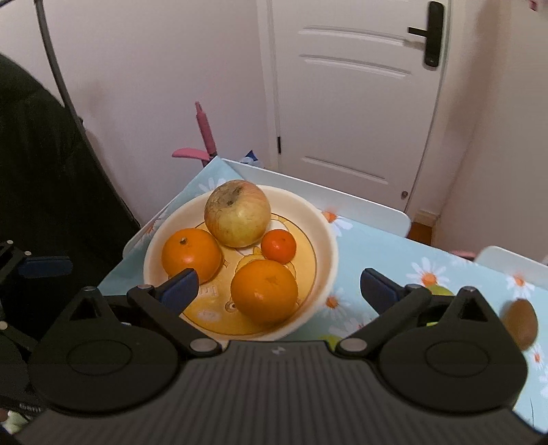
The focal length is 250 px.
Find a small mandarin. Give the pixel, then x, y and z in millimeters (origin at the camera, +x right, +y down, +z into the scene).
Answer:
(278, 245), at (0, 32, 253)

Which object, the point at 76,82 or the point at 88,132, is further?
the point at 88,132

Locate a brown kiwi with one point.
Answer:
(520,323)

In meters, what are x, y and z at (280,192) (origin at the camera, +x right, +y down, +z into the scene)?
(0.002, -0.024, 0.307)

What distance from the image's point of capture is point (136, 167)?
71.2 cm

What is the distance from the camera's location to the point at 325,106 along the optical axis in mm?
1108

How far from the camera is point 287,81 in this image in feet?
3.626

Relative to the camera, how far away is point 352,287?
0.250m

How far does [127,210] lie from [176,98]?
45.3cm

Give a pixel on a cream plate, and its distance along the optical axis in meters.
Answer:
[325,239], 0.258 meters

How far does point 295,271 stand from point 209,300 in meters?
0.093

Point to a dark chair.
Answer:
[41,170]

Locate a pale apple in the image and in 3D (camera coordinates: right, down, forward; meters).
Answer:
(237,212), at (-0.039, 0.000, 0.246)

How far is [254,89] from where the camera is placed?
1.114 m

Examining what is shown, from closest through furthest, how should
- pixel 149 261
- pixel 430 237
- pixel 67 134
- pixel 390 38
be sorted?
pixel 149 261
pixel 67 134
pixel 390 38
pixel 430 237

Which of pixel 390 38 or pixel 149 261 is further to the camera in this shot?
pixel 390 38

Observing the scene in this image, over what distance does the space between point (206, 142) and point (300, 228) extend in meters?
0.305

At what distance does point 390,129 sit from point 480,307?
1123mm

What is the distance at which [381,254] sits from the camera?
0.273 m

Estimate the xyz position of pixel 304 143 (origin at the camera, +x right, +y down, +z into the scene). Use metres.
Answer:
(0.137, -0.368, 1.313)

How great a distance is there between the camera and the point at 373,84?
0.922 m

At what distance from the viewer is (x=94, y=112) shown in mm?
512
